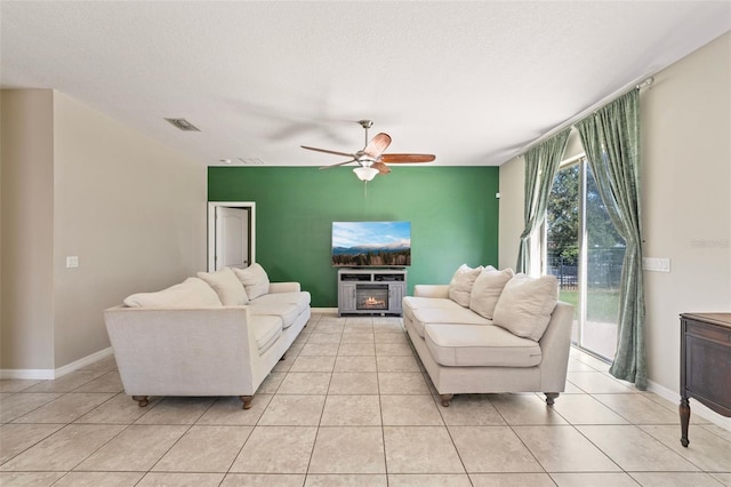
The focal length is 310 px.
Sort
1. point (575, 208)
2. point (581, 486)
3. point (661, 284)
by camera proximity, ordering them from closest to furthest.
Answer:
point (581, 486) → point (661, 284) → point (575, 208)

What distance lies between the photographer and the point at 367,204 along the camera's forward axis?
18.7ft

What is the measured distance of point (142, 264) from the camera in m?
4.04

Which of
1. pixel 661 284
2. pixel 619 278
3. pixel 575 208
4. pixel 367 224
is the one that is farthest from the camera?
pixel 367 224

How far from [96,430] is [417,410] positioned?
224 centimetres

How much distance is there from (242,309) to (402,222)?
144 inches

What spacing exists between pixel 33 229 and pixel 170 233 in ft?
5.83

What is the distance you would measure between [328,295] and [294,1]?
4582 millimetres

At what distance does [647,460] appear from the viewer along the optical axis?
1.80m

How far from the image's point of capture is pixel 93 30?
204 centimetres

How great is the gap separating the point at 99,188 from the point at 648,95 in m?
5.47

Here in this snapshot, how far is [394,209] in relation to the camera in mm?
5688

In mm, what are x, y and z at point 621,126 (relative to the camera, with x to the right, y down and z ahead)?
(2344, -1070, 2816)

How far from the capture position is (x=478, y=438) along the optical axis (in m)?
2.01

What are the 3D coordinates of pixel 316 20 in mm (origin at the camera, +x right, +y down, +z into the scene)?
(-307, -1411, 1947)

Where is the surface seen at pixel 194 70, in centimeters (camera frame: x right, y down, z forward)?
(-139, -141, 251)

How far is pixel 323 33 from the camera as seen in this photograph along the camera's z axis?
81.5 inches

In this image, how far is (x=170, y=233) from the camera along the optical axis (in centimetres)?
468

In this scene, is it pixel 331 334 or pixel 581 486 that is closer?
pixel 581 486

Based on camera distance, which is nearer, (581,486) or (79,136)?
(581,486)

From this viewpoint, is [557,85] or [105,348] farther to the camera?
[105,348]

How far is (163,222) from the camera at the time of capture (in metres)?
4.51

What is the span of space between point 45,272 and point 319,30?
10.9 ft
